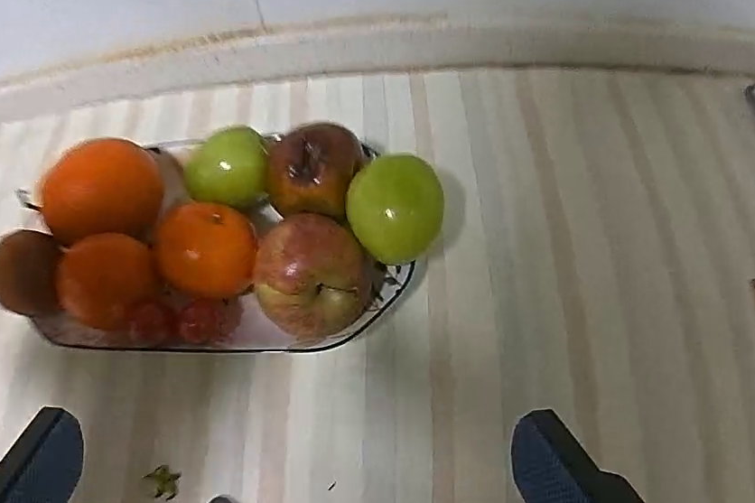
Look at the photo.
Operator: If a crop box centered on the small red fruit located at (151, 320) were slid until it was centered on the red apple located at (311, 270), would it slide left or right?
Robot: right
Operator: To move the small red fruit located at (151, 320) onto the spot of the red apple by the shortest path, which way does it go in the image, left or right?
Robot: right
